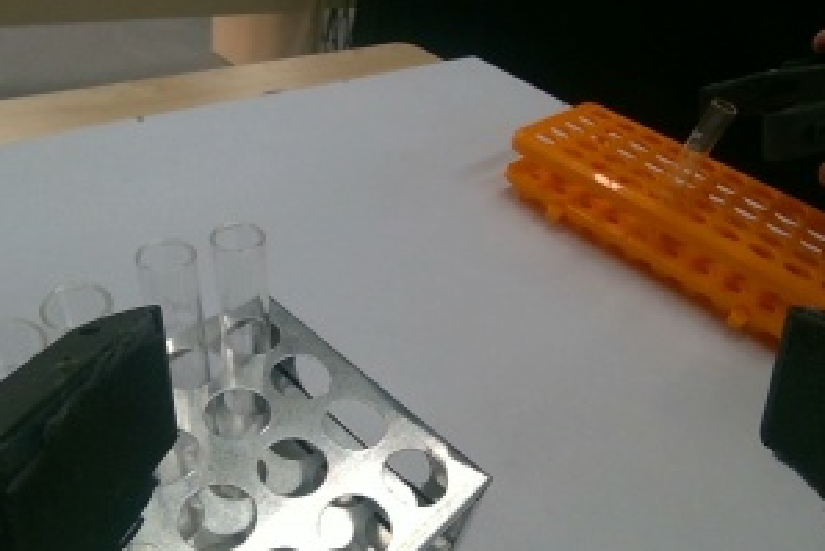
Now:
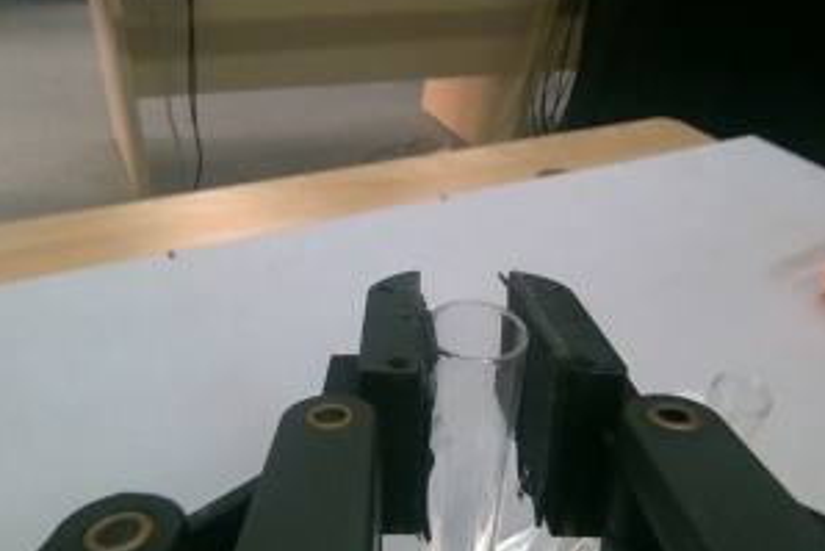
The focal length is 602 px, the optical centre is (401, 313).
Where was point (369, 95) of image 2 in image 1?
[153, 36]
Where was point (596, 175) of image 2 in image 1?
[313, 93]
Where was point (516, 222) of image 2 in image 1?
[215, 140]
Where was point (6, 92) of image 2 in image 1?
out of view
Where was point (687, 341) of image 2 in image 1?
[367, 238]
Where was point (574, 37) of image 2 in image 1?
out of view
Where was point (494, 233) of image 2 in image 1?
[188, 151]
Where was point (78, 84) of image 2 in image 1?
out of view
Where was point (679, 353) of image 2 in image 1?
[357, 249]
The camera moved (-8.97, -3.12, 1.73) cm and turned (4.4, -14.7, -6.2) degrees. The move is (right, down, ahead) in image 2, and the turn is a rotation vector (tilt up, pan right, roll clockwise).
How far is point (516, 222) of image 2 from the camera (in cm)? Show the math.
Match in image 1: (215, 140)
Lens distortion: small
Corrected for the turn = (215, 140) rotated by (-4.4, 14.7, 6.2) degrees = (393, 185)
Disparity in x = 393 - 516 = -123 px
Pixels from centre = 393 - 401 = -8 px
Depth = (focal length * move right - pixels from centre * move ahead) / disparity = (602 * (-8.97) - (-8) * 1.73) / (-123) = (-5399.94 - (-13.84)) / (-123) = -5386.1 / (-123) = 43.8 cm
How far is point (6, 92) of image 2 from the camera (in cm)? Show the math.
Match in image 1: out of view, so can't triangulate
Depth by eye: about 217.7 cm
